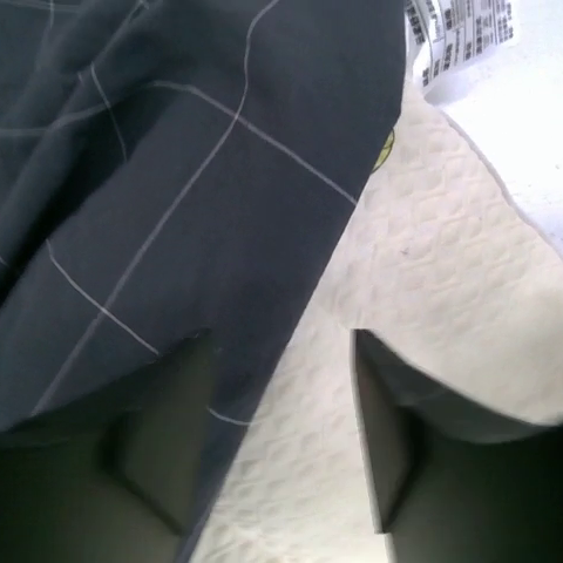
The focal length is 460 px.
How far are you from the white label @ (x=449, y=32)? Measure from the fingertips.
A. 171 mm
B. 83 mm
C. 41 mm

A

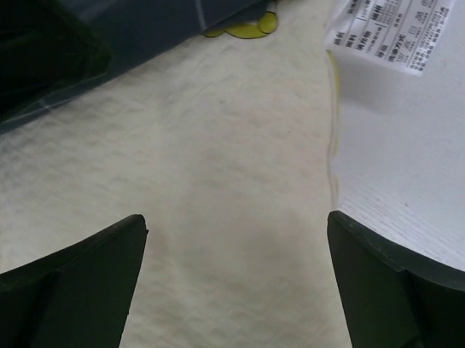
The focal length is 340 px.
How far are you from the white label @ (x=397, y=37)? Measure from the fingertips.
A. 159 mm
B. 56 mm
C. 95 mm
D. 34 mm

A

